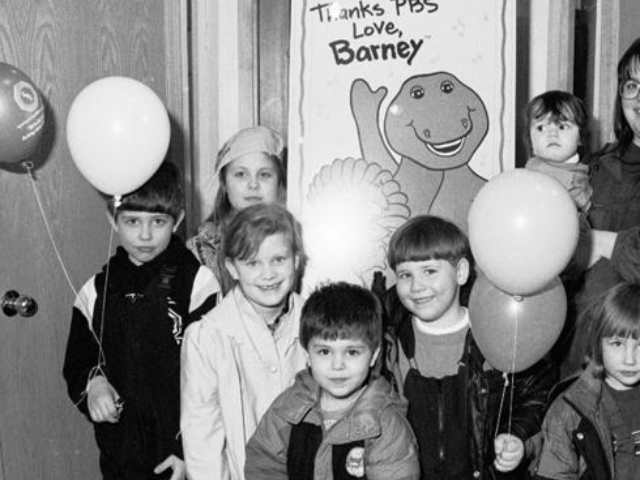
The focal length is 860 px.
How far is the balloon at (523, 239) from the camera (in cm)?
174.7
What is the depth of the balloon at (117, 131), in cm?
203.9
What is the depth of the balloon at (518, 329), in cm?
181.9
